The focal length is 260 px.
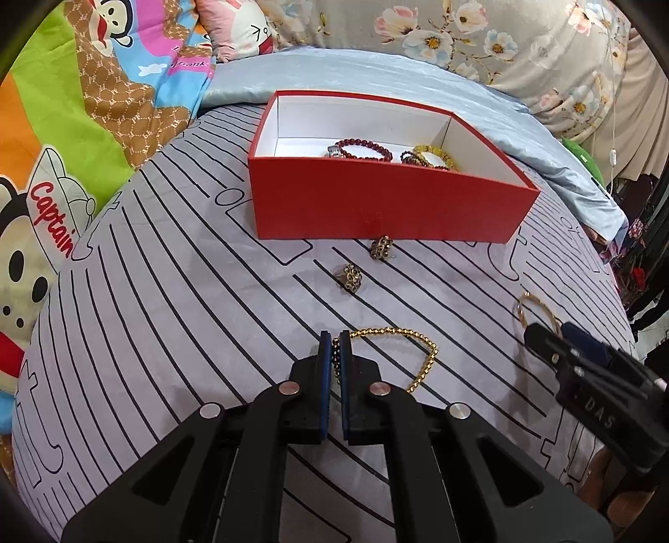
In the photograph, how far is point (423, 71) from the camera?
29.66 inches

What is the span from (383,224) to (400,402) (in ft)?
0.440

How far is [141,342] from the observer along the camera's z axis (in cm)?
12.1

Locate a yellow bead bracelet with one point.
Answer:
[430,155]

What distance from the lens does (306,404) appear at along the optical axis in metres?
0.071

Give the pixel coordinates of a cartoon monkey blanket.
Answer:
[62, 125]

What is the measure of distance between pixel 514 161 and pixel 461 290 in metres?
0.388

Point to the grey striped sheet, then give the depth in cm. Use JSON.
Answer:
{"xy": [167, 292], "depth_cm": 14.5}

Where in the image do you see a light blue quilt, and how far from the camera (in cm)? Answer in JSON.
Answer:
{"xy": [376, 79], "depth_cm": 47.6}

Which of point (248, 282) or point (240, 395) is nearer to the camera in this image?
point (240, 395)

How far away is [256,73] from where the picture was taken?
429 mm

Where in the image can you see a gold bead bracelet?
(422, 359)

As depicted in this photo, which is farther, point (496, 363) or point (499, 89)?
point (499, 89)

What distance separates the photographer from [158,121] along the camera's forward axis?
0.309 metres

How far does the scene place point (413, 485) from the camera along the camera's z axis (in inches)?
1.51

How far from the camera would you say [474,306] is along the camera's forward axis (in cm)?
16.6

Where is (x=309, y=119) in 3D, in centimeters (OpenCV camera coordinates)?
(-3.0, -18.2, 27.0)

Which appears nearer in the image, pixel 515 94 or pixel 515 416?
pixel 515 416

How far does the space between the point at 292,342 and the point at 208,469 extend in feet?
0.318

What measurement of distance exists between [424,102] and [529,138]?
0.353 m

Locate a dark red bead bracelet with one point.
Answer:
[363, 148]

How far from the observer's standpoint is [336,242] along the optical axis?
0.612 feet

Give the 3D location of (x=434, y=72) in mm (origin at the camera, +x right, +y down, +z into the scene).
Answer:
(415, -828, 772)
